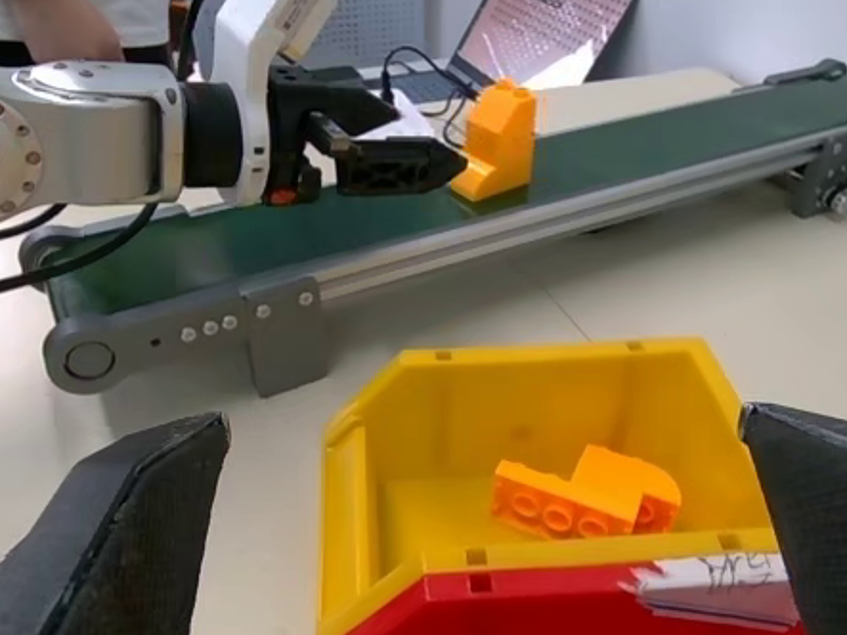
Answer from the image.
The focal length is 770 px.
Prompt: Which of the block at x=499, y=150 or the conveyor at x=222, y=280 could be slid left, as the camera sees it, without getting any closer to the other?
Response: The conveyor

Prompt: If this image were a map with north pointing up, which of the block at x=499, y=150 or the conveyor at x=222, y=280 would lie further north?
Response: The block

